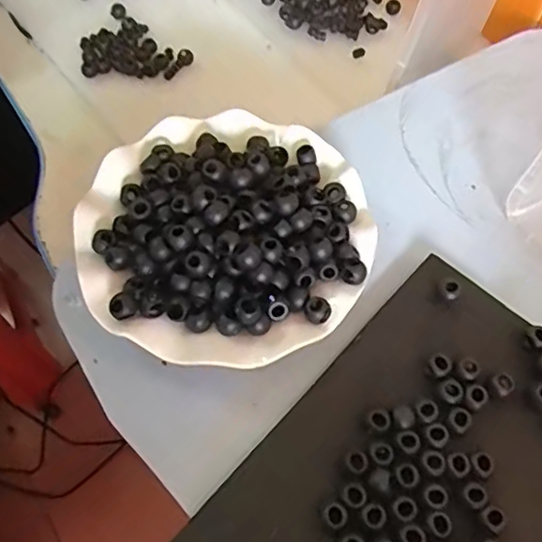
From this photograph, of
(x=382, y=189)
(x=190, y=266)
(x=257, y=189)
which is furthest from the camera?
(x=382, y=189)

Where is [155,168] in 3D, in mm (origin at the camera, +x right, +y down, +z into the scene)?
(-77, -69, 386)

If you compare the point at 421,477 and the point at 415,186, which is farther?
the point at 415,186

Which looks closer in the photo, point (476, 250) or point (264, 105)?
point (476, 250)

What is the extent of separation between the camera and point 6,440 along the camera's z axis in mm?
1002

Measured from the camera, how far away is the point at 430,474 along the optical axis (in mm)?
301

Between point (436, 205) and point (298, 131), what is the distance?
0.368 feet

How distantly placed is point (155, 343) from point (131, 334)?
0.01 metres

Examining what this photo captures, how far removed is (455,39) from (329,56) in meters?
0.12

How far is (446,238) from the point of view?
0.40 metres

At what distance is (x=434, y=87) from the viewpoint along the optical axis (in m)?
0.48

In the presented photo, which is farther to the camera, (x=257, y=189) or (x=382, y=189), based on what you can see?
(x=382, y=189)

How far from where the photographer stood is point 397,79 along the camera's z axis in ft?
1.60

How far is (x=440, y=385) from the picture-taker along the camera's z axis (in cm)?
32.9

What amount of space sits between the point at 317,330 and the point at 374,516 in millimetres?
105

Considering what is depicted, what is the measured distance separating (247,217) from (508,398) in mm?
185

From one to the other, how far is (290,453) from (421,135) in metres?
0.27

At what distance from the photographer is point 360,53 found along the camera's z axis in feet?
1.91

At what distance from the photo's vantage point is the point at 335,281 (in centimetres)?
35.3

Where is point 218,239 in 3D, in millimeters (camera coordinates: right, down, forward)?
(-31, -19, 345)

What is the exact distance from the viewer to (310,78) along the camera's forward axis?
57.5 centimetres

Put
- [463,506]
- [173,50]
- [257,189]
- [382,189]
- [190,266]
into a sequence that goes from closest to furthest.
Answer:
[463,506] → [190,266] → [257,189] → [382,189] → [173,50]

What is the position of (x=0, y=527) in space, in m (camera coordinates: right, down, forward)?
(-0.389, 0.369, 0.832)
